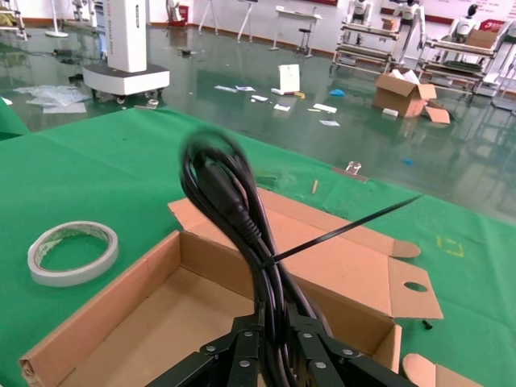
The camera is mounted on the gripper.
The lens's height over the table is 10.8 in.
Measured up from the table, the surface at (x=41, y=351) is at 1.7 in.
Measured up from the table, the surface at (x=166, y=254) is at 1.3 in.
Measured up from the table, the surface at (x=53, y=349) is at 1.4 in.
